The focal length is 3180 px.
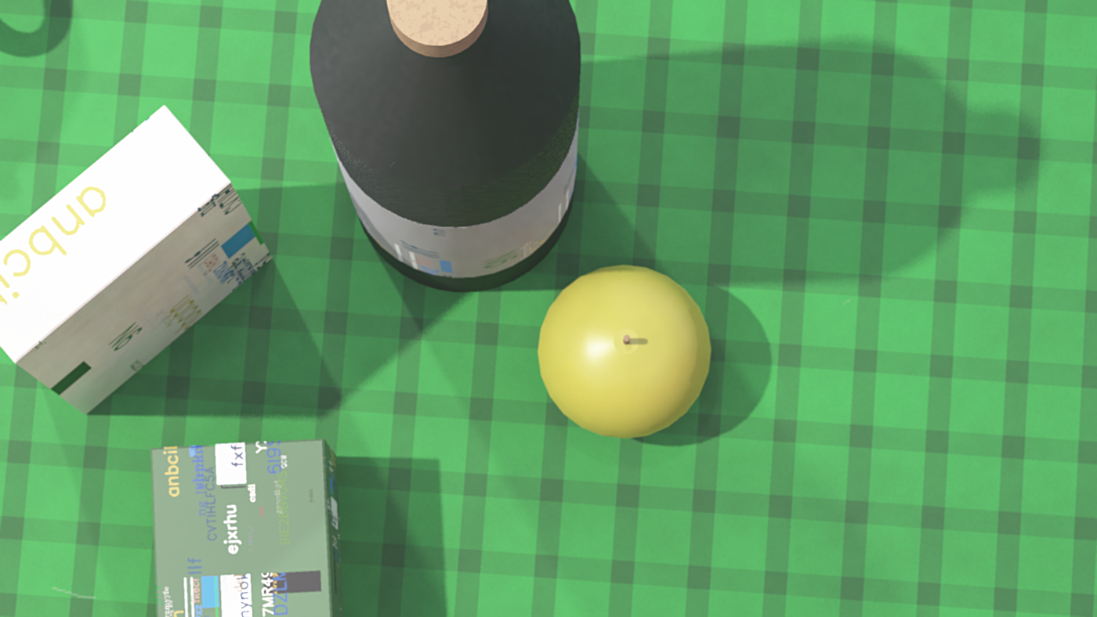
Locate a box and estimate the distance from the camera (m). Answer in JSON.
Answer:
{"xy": [123, 263], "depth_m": 1.085}

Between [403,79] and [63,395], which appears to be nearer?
[403,79]

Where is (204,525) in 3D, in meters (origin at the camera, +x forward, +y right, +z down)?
(1.170, -0.126, 0.080)

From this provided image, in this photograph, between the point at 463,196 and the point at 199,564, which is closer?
the point at 463,196

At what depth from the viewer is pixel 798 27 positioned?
4.161 ft

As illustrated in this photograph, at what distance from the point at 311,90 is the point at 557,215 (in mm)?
132

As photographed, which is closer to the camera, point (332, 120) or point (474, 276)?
point (332, 120)

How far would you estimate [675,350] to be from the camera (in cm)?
119.3

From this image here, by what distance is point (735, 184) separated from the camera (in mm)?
1259

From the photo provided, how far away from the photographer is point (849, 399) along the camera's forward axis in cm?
124.7

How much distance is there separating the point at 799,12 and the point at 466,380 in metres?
0.199

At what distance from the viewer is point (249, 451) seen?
1.174m

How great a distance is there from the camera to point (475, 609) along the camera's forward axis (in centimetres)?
123.6

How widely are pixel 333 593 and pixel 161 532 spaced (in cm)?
6.7

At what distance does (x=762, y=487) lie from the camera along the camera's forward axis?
124.3cm

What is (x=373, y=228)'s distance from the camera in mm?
1181

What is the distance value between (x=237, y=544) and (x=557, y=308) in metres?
0.151

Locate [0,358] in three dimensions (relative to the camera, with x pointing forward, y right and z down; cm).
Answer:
(125.0, -21.5, 2.0)
